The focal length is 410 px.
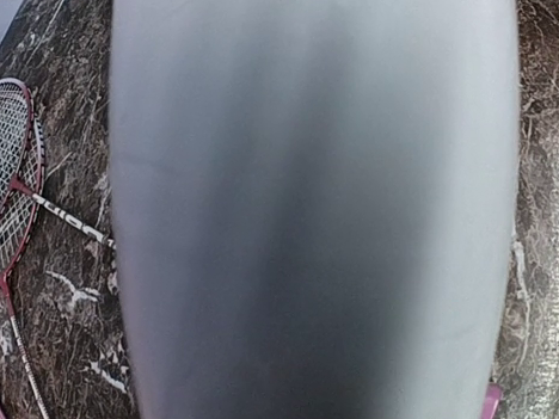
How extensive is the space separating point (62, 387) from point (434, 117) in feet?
1.112

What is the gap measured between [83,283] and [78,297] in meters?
0.012

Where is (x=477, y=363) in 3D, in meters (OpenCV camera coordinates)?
(0.030, 0.024, 0.055)

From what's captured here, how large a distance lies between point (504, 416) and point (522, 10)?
10.22 inches

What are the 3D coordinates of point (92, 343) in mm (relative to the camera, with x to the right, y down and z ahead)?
(-140, 101, 276)

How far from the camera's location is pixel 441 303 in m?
0.050

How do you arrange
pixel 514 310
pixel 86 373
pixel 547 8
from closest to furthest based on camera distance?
pixel 514 310 → pixel 547 8 → pixel 86 373

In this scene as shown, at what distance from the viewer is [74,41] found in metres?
0.382

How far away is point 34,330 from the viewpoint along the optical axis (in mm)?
302

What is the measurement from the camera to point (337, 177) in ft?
0.158

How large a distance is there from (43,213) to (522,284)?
37.2cm

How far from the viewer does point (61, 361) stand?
284 mm

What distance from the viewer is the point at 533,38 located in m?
0.214

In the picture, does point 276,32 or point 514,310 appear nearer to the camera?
point 276,32

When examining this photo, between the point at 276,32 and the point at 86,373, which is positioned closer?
the point at 276,32

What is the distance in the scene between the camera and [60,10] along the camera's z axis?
419 millimetres

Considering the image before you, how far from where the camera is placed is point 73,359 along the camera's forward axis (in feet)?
0.917

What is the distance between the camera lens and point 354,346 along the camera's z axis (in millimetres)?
51

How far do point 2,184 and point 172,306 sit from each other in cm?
41.1

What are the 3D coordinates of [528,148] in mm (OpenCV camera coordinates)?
(142, -34, 203)

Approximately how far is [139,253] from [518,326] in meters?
0.201

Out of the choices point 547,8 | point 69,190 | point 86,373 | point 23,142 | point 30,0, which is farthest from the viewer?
point 30,0

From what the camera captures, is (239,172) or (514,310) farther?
(514,310)
